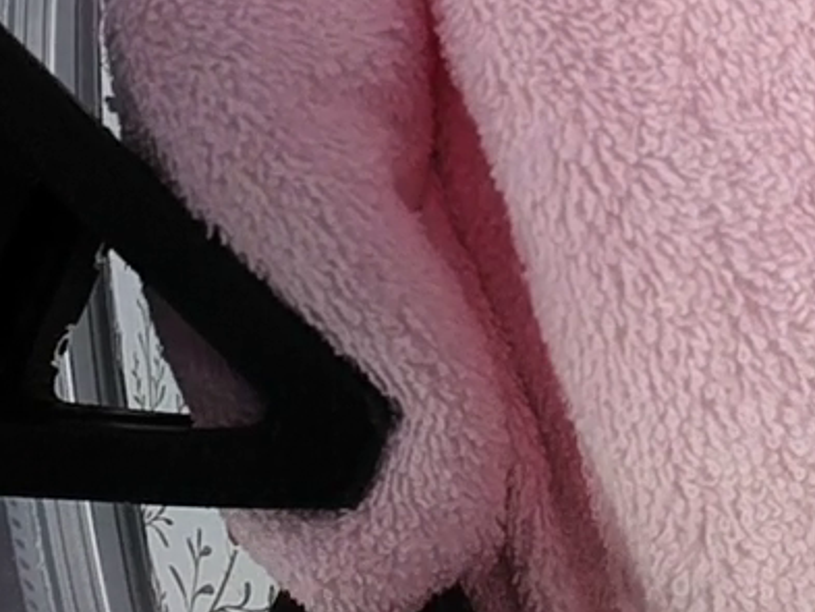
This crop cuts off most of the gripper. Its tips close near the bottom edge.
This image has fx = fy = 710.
[request] Looking through the wrist camera, do I go up or down to face the plain pink terry towel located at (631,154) head-on?
[reply] That's a move up.
[request] what's the forward distance to the plain pink terry towel from the fingertips along the gripper's axis
[reply] The plain pink terry towel: 0.9 centimetres.
[request] How far sideways must you move the gripper to be aligned with the plain pink terry towel?
[reply] Probably 2.9 centimetres right.
